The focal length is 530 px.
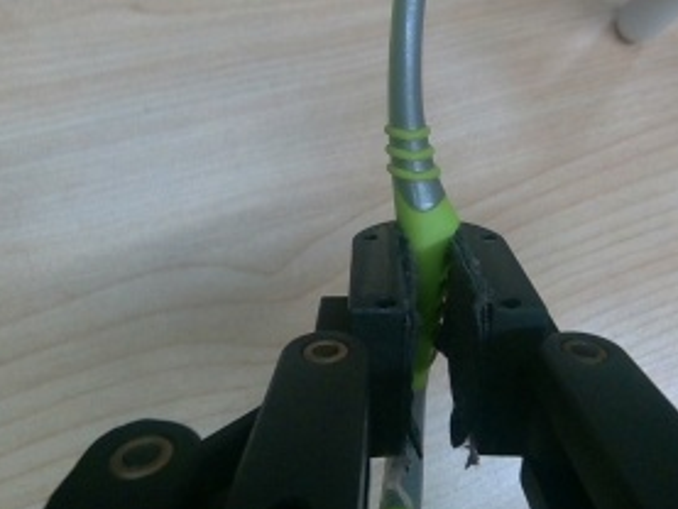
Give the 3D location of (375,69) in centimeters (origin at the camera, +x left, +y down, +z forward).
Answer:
(-1.4, -7.0, 19.9)

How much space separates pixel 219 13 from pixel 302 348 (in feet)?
0.544

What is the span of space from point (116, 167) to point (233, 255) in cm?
5.1

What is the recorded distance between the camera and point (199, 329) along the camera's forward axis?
180 millimetres

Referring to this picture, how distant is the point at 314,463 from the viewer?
0.055m

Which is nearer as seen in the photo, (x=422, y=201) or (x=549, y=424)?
(x=549, y=424)

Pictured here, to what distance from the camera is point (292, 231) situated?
187 millimetres

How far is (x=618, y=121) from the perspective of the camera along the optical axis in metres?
0.201

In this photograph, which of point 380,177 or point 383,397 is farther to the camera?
point 380,177

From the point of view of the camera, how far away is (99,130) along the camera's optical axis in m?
0.189

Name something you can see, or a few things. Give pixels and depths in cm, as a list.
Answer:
- toothbrush [409, 106]: 9.4 cm

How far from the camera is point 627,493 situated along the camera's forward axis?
0.163 feet

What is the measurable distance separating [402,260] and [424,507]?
0.375 feet

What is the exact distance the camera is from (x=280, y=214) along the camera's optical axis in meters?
0.188

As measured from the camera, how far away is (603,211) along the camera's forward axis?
19.4 centimetres

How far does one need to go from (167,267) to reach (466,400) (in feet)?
0.420

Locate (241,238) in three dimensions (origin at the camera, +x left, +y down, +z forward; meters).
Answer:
(0.033, -0.005, 0.186)
